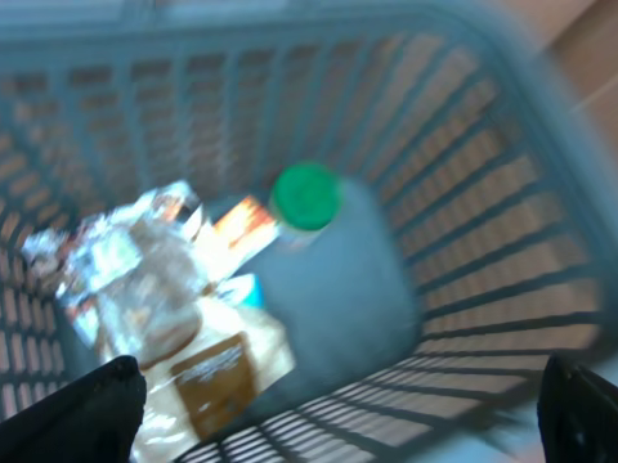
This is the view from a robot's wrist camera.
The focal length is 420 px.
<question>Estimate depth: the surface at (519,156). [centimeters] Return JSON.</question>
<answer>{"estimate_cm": 30.5}</answer>
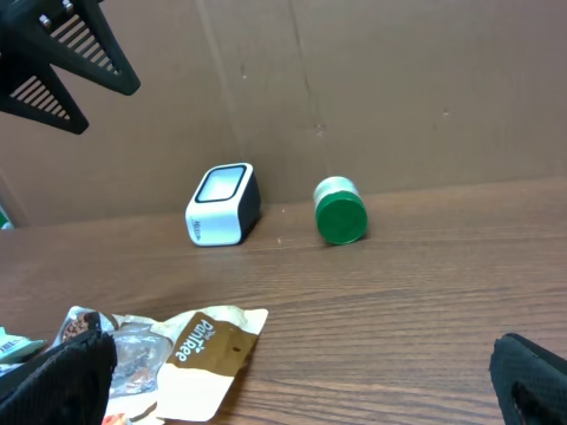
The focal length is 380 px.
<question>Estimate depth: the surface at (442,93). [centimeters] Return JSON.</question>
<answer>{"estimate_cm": 52.6}</answer>
